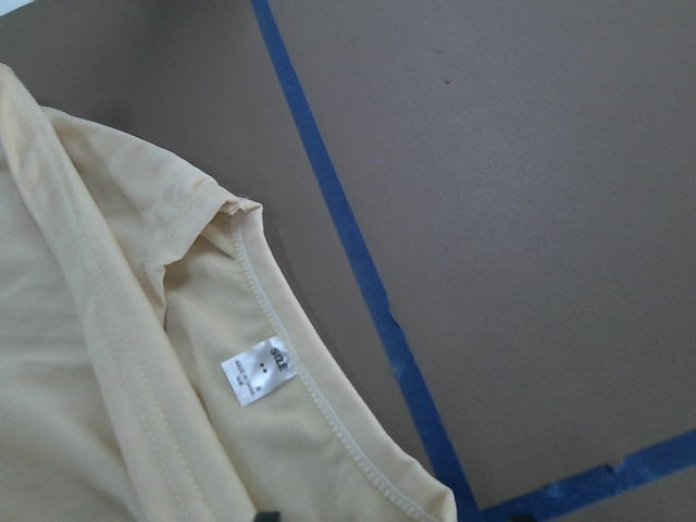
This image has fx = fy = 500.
> Compare the depth of point <458, 69> and point <347, 299>. Which is farther?
point <458, 69>
> Work out whether point <172, 174> or point <172, 375> is the more distant one.
point <172, 174>
> What's the 3D distance point <308, 70> to point <172, 174>? In cm, please. Roughly is fine. Spell it out.
nine centimetres
> Which is closest to the camera between point <547, 117> and point <308, 70>?
point <547, 117>
> how far apart point <172, 375> and point <342, 256>
In cm, please. Roughly is fine. Spell it out.
nine centimetres
> In this picture, how far from the camera is point <342, 256>? In cm, please. Roughly is fine. Spell it out.
twenty-three centimetres
> How far is point <458, 69> away from point <547, 117>? In cm, please. Roughly is fine. Spell it out.
five centimetres
